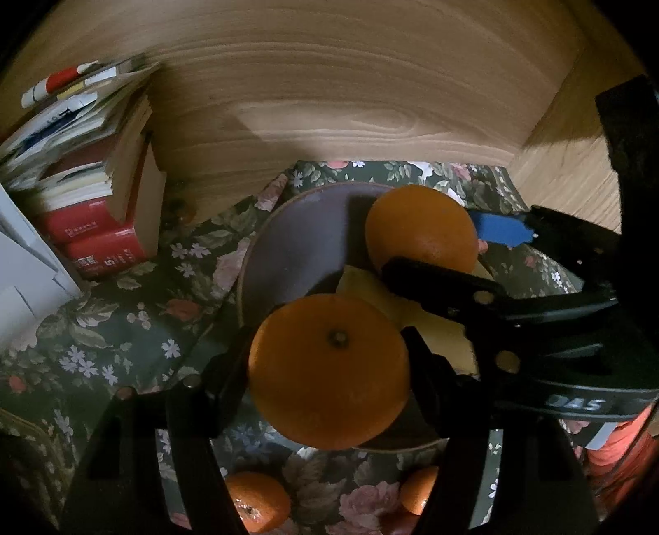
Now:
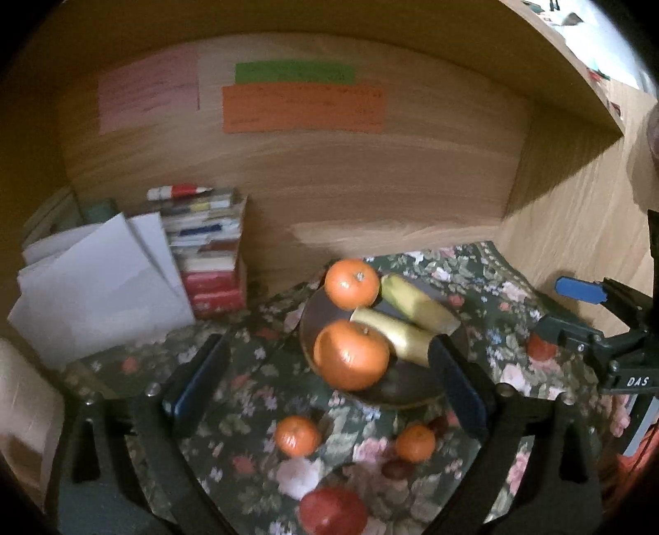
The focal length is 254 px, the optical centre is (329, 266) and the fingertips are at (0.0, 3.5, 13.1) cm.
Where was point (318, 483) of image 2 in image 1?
out of view
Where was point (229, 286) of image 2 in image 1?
[115, 224]
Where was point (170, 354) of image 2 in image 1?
[49, 360]
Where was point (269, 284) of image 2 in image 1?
[199, 203]
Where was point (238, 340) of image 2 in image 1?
[134, 326]
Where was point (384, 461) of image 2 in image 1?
[383, 511]
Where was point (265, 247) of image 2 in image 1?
[195, 141]
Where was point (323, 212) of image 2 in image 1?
[290, 87]
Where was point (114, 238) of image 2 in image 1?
out of view
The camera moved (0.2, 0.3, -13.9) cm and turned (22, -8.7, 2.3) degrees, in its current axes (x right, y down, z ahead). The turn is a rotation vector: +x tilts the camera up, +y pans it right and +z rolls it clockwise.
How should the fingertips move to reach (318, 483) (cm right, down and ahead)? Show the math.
In image 1: out of view, so can't triangulate
Estimated depth ≈ 14.8 cm
Right of the camera ≈ -0.9 cm
Down from the camera ≈ 17.5 cm
Offset = (right, down, depth) - fingertips = (-0.9, 17.5, 14.8) - (0.0, 3.5, 13.1) = (-0.9, 14.0, 1.7) cm
Would closing now pinch that exact spot? no
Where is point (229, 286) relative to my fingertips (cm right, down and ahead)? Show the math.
In image 1: (115, 224)
Lens distortion: too large to triangulate
Estimated depth ≈ 26.4 cm
Right of the camera ≈ -11.0 cm
Down from the camera ≈ 2.2 cm
Offset = (right, down, depth) - fingertips = (-11.0, 2.2, 26.4) - (0.0, 3.5, 13.1) = (-11.0, -1.3, 13.3) cm
Would closing now pinch that exact spot? no
